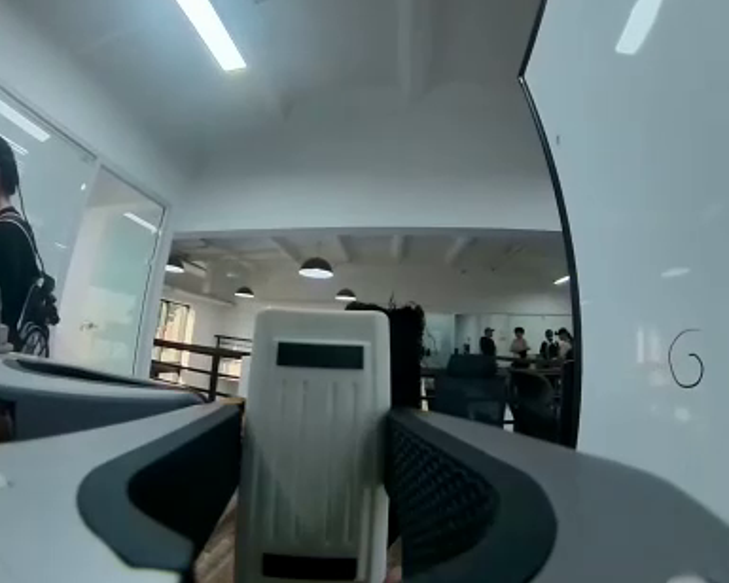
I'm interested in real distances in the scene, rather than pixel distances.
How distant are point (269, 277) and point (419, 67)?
10.726 ft

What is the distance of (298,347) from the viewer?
0.326ft

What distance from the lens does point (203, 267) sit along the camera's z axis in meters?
3.889

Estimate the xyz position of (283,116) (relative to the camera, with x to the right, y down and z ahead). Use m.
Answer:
(-0.710, -1.625, 2.282)

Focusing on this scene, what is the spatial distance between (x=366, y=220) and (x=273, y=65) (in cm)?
151.9

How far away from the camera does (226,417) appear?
0.082m

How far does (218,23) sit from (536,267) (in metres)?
4.412

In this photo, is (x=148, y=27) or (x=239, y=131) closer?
(x=148, y=27)

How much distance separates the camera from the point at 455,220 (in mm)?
2241

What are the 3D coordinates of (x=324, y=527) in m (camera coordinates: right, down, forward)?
(-0.011, 0.084, 0.086)

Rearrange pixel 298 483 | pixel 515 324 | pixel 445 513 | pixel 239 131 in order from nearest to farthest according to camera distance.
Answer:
pixel 445 513 < pixel 298 483 < pixel 239 131 < pixel 515 324

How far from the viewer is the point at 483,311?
393.3cm

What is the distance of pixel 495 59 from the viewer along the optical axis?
1847 mm

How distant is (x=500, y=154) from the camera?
2253 mm

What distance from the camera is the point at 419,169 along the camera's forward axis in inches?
89.61

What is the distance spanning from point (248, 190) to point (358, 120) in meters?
1.194

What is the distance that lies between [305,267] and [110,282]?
199.7 cm

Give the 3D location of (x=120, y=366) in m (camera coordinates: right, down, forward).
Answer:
(-2.055, 0.694, 1.882)

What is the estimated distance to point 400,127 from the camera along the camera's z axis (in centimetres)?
231.0

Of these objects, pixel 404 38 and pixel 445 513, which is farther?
pixel 404 38

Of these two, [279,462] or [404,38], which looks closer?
[279,462]

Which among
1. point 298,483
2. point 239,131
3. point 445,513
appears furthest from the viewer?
point 239,131

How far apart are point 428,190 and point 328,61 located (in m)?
1.340
